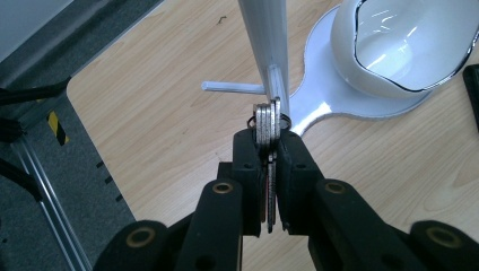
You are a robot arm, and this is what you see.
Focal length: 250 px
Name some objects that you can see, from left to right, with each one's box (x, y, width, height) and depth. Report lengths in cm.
black plastic object: [0, 77, 71, 29]; 103.0 cm
black plastic object: [0, 158, 42, 43]; 105.3 cm
black plastic object: [0, 117, 25, 26]; 116.3 cm
white saucer: [289, 7, 141, 129]; 31.5 cm
white ceramic cup: [331, 0, 148, 98]; 30.4 cm

